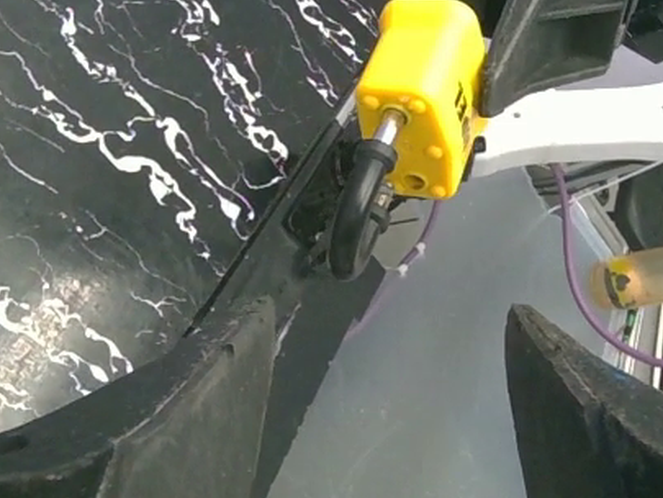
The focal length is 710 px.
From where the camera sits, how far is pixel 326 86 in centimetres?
67.8

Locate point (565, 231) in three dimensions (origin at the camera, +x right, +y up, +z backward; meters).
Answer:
(0.277, 0.020, -0.814)

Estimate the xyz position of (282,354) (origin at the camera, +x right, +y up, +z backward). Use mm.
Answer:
(-37, -84, -577)

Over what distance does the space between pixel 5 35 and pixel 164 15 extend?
0.420ft

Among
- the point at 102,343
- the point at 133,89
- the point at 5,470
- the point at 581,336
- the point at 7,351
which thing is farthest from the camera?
the point at 581,336

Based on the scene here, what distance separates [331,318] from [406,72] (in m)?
0.456

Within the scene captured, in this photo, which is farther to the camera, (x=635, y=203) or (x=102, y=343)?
(x=635, y=203)

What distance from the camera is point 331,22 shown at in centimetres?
70.1

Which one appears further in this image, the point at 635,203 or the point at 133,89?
the point at 635,203

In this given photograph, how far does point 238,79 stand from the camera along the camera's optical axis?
605 millimetres

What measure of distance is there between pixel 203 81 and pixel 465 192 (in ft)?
1.106

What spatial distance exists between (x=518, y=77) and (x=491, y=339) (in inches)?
23.48

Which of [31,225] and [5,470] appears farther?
[31,225]

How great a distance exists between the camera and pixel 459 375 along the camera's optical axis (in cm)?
72.1

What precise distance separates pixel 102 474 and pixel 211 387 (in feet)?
0.113

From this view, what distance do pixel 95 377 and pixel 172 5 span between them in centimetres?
29.8

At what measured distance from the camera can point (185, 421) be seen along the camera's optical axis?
0.090m

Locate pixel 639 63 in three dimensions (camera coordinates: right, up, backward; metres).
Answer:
(0.331, 0.199, -0.725)

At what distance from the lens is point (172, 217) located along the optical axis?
0.538 meters

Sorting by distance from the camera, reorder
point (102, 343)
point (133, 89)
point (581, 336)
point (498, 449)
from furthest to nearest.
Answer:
point (581, 336)
point (498, 449)
point (133, 89)
point (102, 343)

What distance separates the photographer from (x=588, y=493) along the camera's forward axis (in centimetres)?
8.0

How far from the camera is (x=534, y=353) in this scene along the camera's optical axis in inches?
4.40

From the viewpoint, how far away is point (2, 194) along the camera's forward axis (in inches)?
18.13
